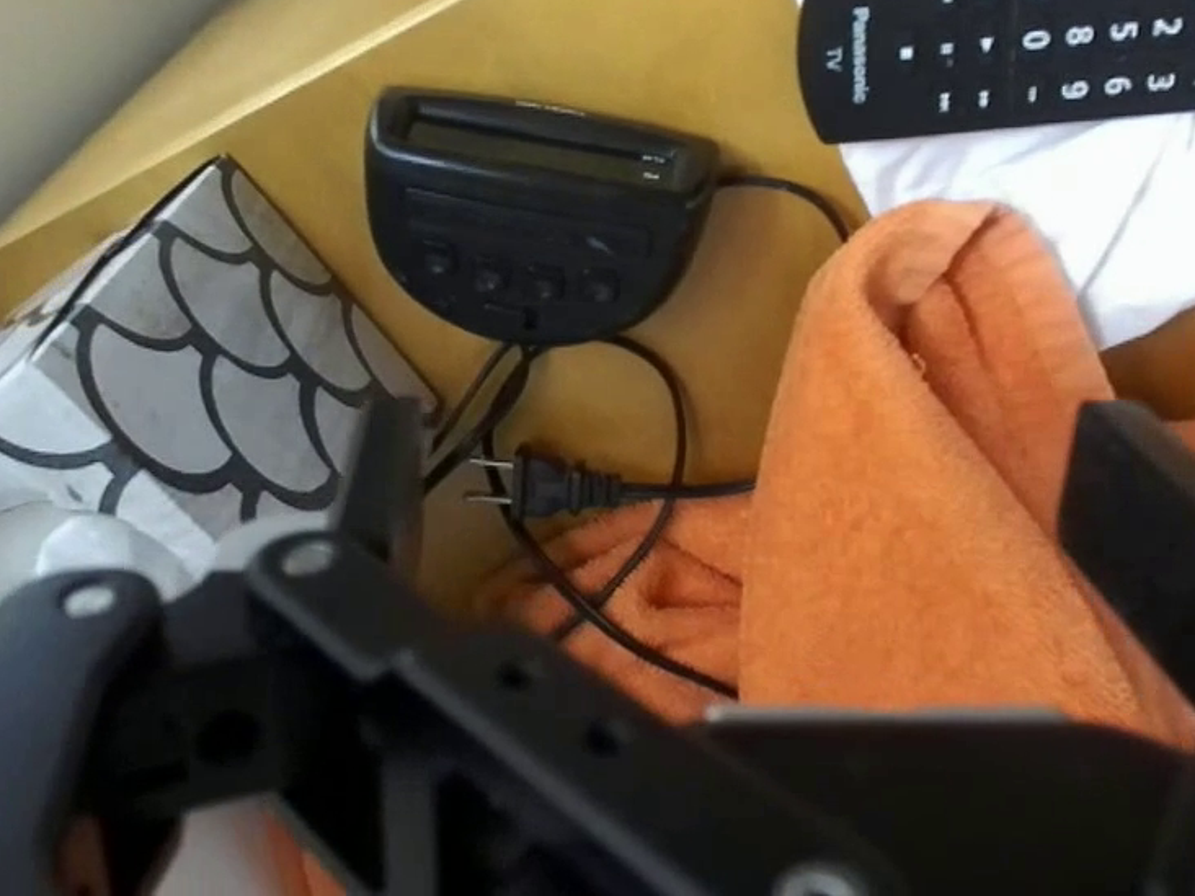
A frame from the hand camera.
the black alarm clock at [536, 199] width, estimated (centimeters) = 9.3
